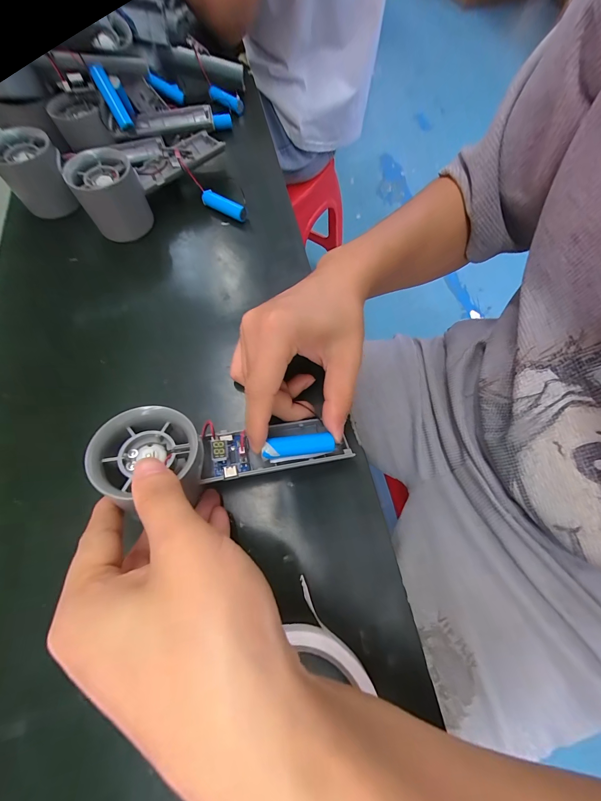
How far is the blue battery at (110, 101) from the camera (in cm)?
31.1
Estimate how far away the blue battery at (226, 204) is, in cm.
31.8
